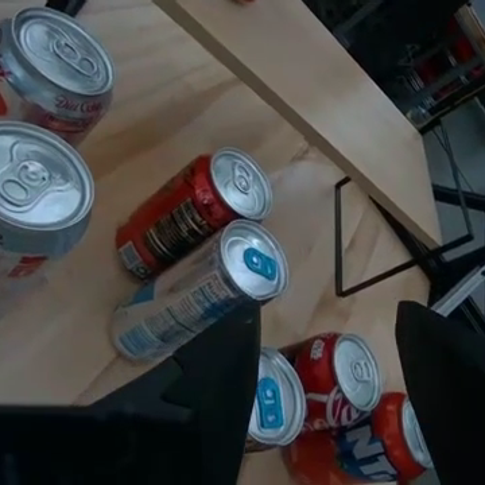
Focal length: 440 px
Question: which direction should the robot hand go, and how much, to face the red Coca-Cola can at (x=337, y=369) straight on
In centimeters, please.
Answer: right 2.0cm, down 12.2cm

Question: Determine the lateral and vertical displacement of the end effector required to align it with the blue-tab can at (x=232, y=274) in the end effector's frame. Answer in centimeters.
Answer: left 4.3cm, down 4.1cm

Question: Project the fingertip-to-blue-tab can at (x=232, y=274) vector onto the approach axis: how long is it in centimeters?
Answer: 12.4cm

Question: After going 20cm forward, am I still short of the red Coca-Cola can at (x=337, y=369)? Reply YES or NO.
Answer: NO

